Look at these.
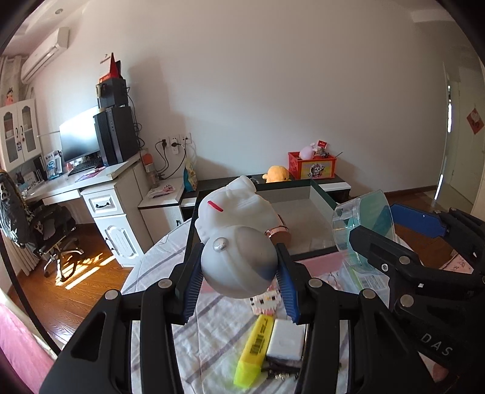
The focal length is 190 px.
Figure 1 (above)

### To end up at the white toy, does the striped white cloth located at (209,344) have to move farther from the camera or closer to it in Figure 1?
closer

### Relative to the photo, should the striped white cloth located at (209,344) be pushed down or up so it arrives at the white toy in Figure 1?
up

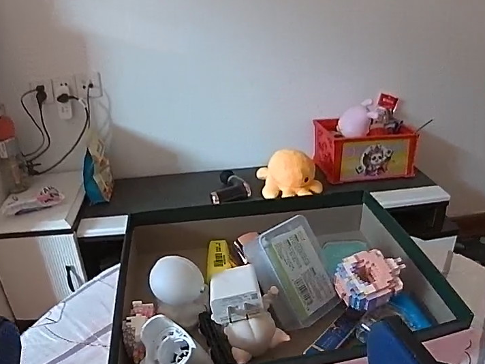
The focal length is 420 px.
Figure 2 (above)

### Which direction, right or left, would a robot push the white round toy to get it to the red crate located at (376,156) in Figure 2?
right

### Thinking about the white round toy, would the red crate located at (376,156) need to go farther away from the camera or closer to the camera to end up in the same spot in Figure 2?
closer

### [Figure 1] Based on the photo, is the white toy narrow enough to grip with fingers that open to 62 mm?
yes

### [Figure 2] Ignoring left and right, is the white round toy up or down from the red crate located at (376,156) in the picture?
down

